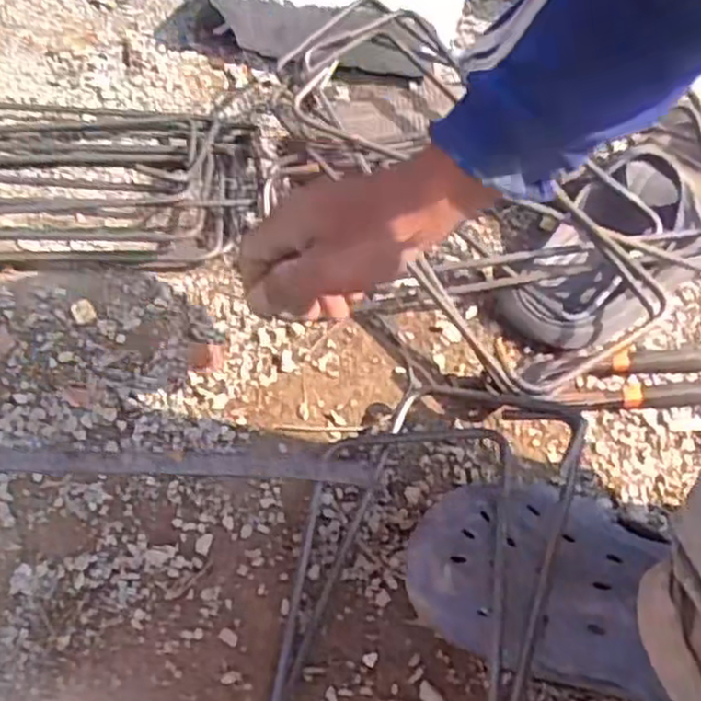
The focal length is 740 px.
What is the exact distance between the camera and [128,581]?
0.464m

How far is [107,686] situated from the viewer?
432mm

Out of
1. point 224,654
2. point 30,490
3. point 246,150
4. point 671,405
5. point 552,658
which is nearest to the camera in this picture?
point 552,658

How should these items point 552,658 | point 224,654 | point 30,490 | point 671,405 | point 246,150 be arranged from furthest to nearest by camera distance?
point 246,150
point 671,405
point 30,490
point 224,654
point 552,658

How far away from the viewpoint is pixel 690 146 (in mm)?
620

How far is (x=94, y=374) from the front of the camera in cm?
54.2

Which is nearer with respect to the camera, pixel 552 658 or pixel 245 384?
pixel 552 658

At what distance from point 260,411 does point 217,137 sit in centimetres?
27.8

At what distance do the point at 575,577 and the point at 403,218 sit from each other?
0.215 m

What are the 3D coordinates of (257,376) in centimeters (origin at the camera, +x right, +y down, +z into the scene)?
(-7.0, 1.9, 54.9)

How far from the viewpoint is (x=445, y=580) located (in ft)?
1.366

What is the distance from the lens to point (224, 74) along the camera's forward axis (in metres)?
0.724

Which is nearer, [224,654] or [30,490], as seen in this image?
[224,654]

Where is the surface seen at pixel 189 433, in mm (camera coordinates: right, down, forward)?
(-114, 59, 522)

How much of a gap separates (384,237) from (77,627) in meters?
0.299

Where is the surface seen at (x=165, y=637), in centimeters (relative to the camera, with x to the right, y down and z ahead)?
(-11.1, 17.0, 44.6)

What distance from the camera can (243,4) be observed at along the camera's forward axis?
685mm

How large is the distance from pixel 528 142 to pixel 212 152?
1.261ft

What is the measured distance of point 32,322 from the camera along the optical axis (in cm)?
56.3

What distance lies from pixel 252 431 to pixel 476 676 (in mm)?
209

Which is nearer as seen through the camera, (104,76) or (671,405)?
(671,405)

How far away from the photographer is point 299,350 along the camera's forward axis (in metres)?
0.564

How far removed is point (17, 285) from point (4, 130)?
0.175 meters
